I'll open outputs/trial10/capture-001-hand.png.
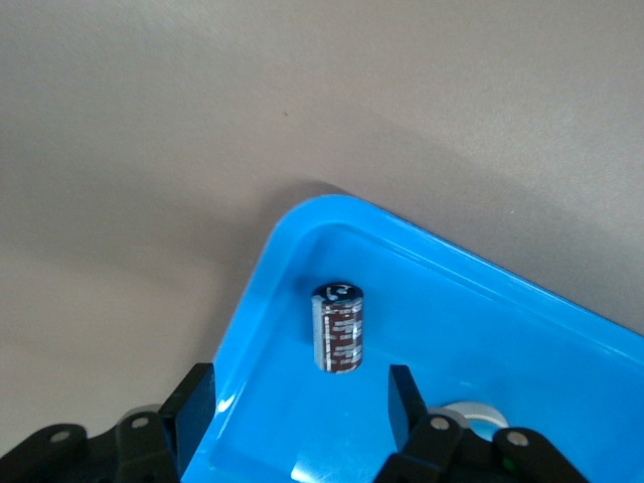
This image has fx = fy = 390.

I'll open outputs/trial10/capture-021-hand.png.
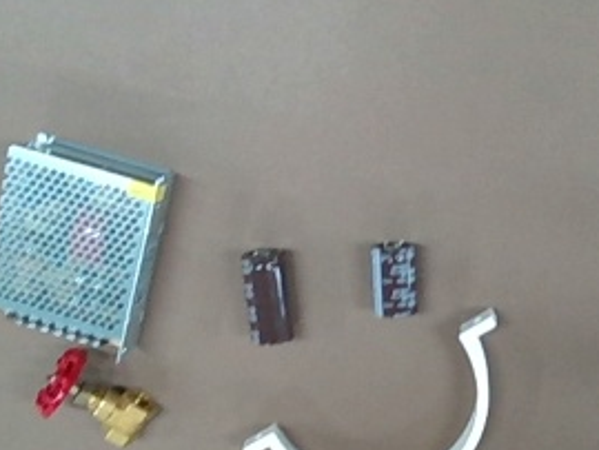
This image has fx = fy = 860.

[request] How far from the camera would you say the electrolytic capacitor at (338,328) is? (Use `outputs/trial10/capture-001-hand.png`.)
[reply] Around 217 millimetres
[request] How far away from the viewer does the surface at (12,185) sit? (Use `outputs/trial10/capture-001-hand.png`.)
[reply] Around 232 millimetres
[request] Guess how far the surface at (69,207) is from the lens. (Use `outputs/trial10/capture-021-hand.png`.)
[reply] Around 579 millimetres
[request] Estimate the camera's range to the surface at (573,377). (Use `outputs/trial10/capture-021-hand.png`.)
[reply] Around 578 millimetres
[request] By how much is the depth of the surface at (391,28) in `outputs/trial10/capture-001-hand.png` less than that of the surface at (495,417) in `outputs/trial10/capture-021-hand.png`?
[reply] 395 millimetres
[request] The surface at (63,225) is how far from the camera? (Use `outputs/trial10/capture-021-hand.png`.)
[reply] Around 582 millimetres
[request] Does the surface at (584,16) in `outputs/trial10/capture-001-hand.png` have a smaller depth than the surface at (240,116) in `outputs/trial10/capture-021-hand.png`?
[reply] Yes
